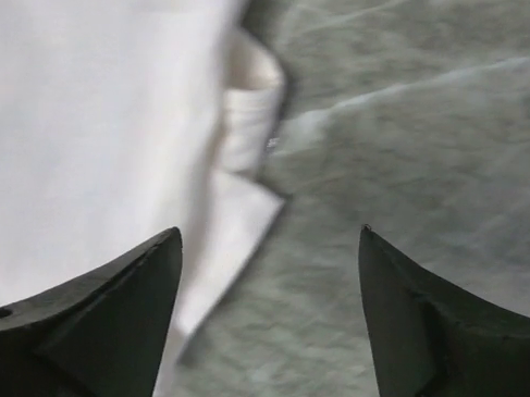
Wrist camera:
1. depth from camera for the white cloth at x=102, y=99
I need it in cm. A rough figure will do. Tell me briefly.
18 cm or so.
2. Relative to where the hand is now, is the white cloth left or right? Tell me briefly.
left
